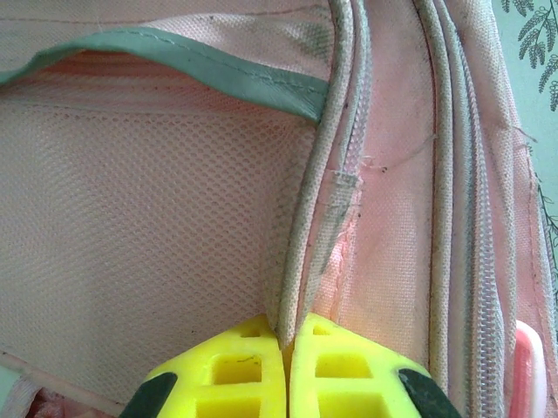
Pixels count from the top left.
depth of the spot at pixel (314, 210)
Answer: About 7.5cm.
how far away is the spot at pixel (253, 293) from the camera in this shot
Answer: About 9.0cm.
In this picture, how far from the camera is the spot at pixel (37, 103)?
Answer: About 11.0cm.
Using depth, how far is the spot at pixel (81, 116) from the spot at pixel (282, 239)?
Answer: About 7.7cm.
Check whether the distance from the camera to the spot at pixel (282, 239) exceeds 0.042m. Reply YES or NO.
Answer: YES.
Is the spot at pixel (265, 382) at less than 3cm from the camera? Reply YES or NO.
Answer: NO.
